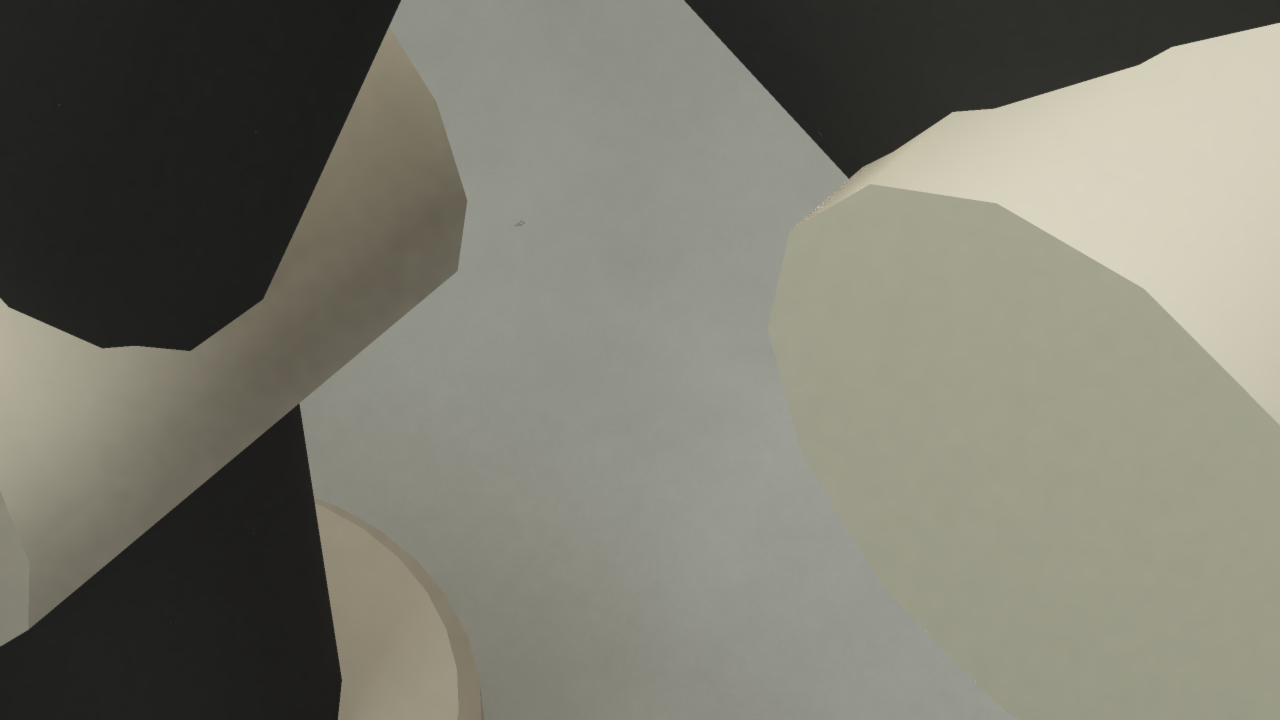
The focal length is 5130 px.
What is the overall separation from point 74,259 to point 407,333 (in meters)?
0.28

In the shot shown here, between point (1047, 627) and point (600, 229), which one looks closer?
point (1047, 627)

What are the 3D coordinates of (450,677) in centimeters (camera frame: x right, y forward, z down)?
(-3.6, 97.4, 6.0)

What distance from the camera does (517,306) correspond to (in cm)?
108.4

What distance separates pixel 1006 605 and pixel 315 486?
16.81 inches

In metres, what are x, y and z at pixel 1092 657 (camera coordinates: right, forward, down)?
(0.056, 0.635, 0.037)

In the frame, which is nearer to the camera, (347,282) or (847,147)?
(847,147)

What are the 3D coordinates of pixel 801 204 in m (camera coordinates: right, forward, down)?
(0.035, 1.099, -0.033)

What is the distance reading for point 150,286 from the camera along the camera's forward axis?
80.8 cm

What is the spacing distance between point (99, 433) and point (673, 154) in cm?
30.3

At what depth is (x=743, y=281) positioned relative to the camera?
1.08m

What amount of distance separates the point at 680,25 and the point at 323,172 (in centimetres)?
29.7

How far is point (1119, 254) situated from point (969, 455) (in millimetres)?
52

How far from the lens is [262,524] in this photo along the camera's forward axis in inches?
35.45

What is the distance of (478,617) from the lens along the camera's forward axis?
1.03 metres

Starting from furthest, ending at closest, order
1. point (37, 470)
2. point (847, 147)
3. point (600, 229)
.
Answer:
1. point (600, 229)
2. point (37, 470)
3. point (847, 147)

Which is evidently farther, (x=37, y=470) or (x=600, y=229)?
(x=600, y=229)

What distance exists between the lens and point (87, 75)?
2.454 feet

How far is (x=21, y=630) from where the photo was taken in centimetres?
84.7

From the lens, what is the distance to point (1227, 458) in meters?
0.59

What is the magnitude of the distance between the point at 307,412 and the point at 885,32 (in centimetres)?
47.0

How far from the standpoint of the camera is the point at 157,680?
908 mm

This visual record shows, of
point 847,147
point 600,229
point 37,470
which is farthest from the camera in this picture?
point 600,229
